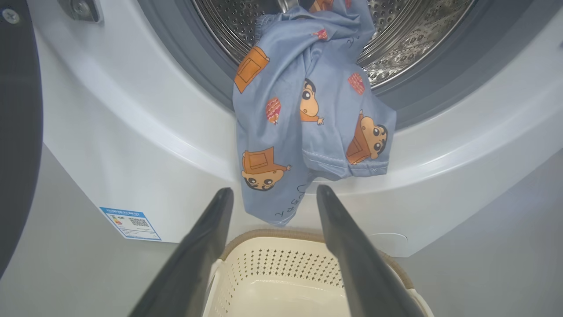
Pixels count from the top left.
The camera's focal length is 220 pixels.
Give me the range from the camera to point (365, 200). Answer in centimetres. That's 27.9 centimetres.
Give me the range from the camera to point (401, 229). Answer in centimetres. That's 33.6 centimetres.
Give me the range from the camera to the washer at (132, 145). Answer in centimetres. That's 21.2 centimetres.
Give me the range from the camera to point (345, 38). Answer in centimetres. That's 20.9 centimetres.
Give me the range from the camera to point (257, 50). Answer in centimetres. That's 18.3 centimetres.
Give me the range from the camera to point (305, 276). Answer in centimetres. That's 37.5 centimetres.
